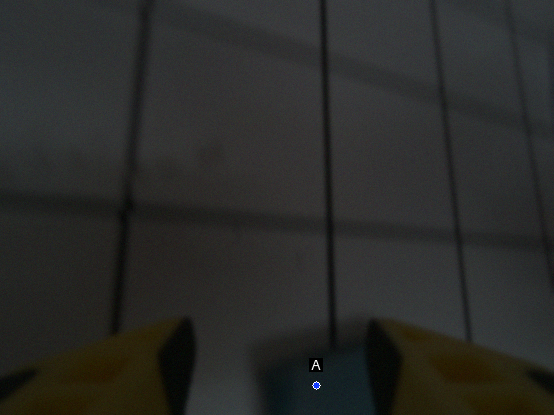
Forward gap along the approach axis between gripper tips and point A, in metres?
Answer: around 0.038 m
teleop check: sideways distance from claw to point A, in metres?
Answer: right 0.018 m
